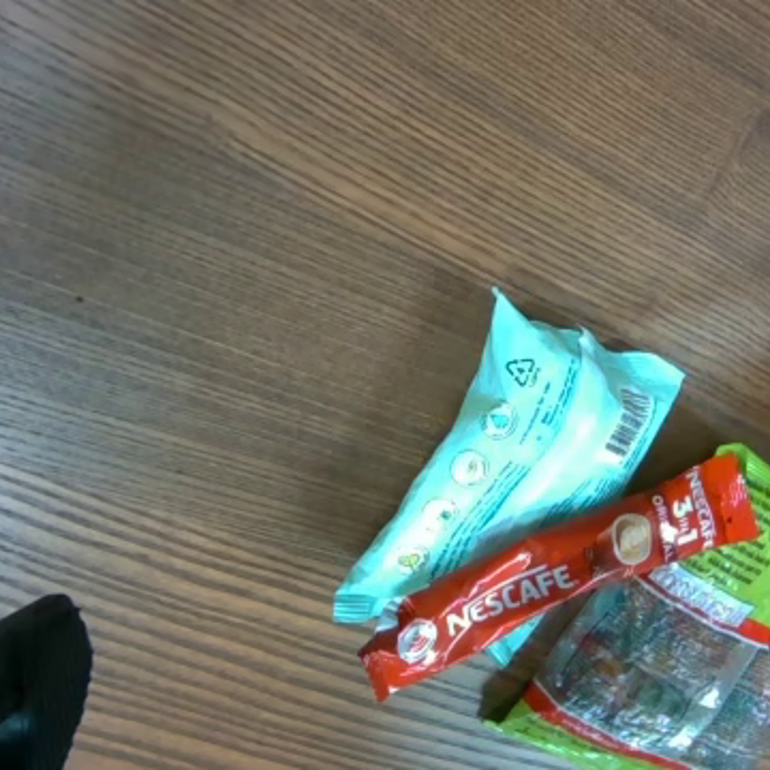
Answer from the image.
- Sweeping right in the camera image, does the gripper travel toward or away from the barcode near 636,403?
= toward
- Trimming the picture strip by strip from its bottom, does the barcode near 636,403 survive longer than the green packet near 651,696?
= yes
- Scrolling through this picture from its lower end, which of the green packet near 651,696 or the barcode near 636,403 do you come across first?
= the green packet
